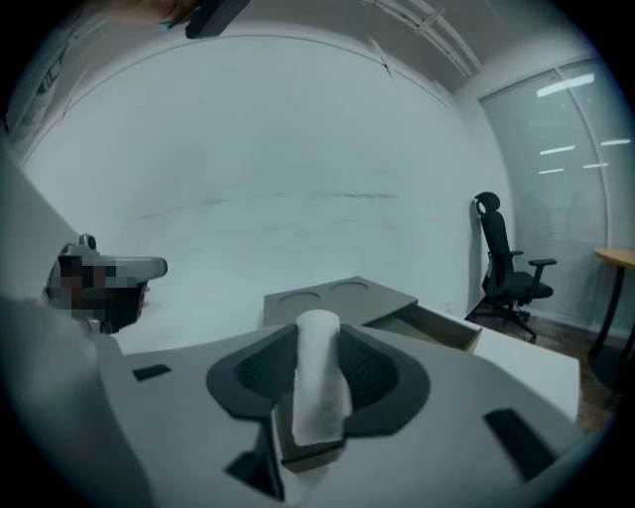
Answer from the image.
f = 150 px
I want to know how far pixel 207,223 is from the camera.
roughly 374 mm
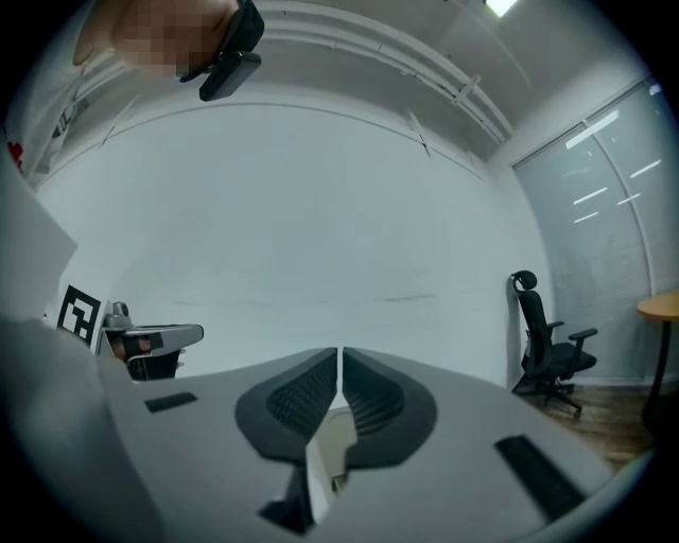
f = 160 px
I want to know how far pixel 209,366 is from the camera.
roughly 352 mm
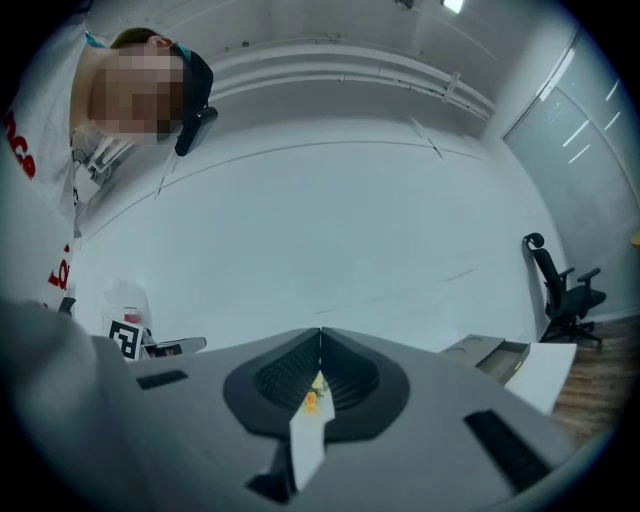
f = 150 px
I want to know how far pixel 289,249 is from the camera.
roughly 679 mm
